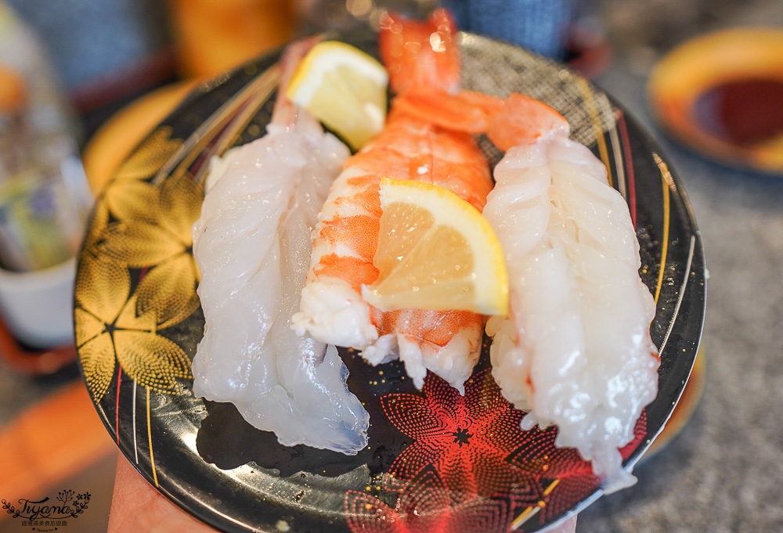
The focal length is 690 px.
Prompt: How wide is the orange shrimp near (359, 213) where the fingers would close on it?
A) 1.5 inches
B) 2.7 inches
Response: A)

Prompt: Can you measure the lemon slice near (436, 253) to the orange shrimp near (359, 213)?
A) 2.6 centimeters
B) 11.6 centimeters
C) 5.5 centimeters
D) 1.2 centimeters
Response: A)

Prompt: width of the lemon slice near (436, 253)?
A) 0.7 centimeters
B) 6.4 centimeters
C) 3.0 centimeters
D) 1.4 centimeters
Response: C)

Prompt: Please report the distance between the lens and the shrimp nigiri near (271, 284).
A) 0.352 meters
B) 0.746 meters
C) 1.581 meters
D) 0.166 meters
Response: D)

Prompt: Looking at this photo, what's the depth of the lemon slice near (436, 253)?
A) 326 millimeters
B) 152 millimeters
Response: B)

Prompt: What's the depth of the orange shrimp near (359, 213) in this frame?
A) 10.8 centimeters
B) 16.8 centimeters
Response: B)

